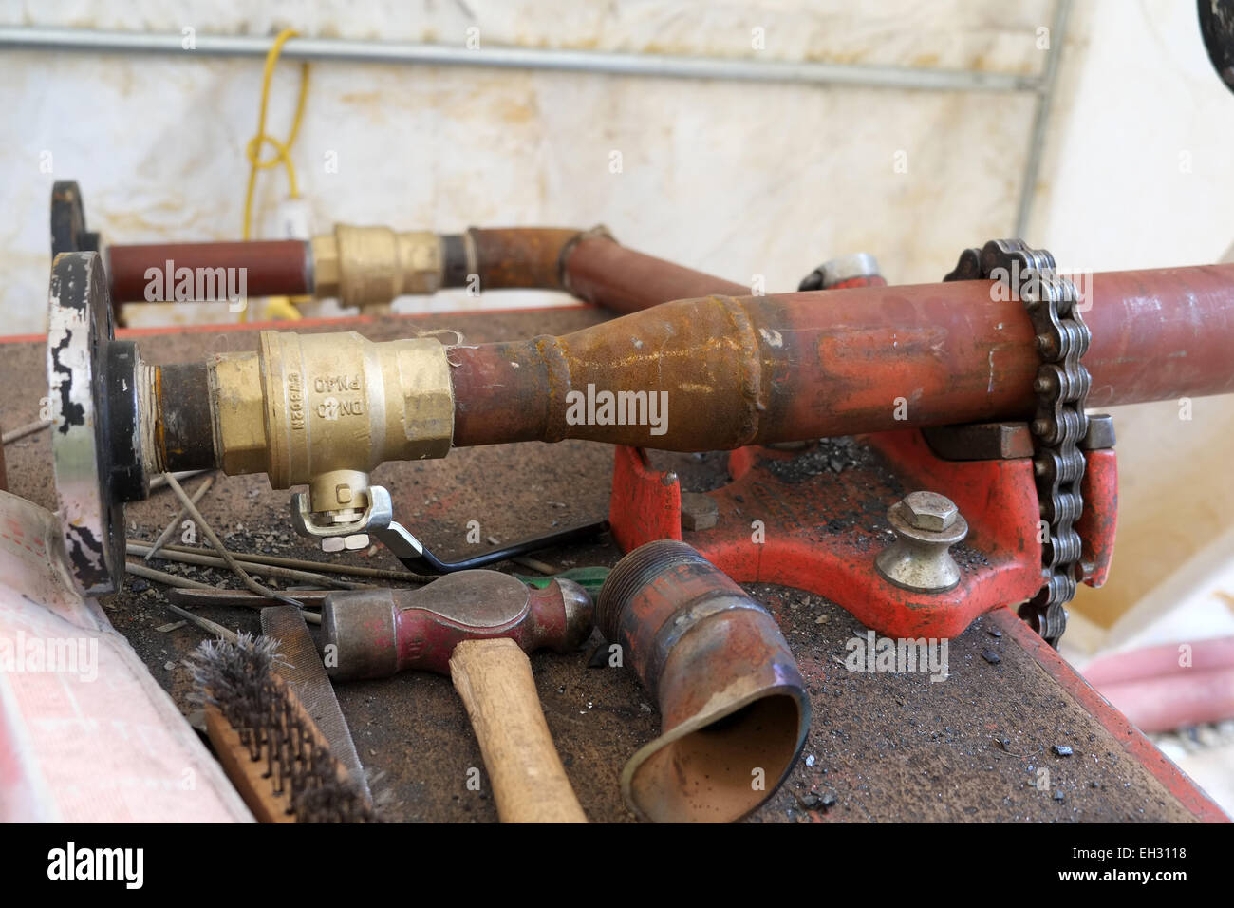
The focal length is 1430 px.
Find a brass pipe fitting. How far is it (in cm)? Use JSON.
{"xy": [328, 413], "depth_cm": 52.8}
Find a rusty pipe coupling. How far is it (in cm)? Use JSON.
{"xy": [702, 686], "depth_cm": 48.1}
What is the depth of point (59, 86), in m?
1.078
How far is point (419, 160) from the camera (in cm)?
121.6
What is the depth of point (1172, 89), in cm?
113.0
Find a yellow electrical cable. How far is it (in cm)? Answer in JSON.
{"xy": [276, 160], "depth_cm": 115.1}
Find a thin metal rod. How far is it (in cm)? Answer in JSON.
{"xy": [308, 565], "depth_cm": 61.7}
